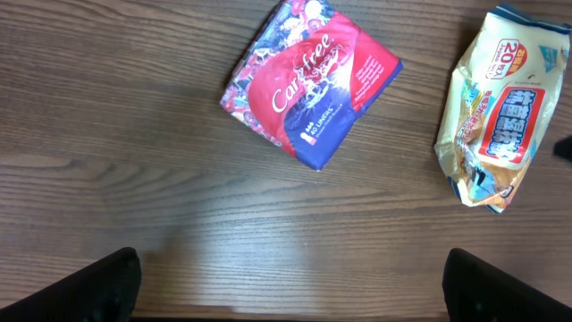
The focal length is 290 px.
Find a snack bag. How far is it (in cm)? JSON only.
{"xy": [509, 71], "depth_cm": 29.6}
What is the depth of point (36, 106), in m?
0.28
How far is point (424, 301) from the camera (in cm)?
42.2
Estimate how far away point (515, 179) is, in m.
0.32
